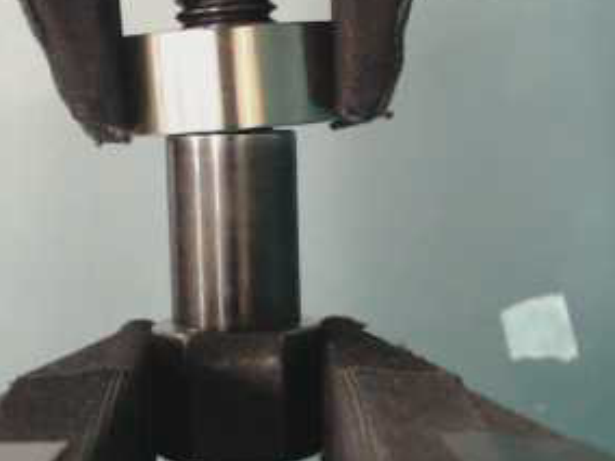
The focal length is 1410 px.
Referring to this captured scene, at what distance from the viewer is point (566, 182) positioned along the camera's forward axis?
0.875 feet

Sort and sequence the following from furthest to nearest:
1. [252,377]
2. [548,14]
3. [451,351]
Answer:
[548,14]
[451,351]
[252,377]

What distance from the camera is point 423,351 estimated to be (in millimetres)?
253

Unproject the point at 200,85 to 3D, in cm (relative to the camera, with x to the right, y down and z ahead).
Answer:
(-1.2, -1.6, 15.6)

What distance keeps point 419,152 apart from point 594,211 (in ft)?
0.12

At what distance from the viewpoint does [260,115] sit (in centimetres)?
15.6

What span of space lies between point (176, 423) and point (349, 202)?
0.405 feet

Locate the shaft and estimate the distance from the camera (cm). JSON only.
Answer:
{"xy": [234, 236], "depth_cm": 15.8}

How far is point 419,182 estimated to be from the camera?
27.3 centimetres

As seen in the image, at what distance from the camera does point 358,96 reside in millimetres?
157

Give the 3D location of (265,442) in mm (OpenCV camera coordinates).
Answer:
(-5, 23, 154)

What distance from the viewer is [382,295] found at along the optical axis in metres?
0.26

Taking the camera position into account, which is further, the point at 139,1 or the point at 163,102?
the point at 139,1

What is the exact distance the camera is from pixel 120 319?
0.879 ft

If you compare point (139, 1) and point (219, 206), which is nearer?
point (219, 206)

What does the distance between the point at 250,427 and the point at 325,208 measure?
0.12 m

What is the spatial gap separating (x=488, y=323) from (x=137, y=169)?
0.08 meters

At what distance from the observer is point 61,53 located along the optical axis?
157 millimetres
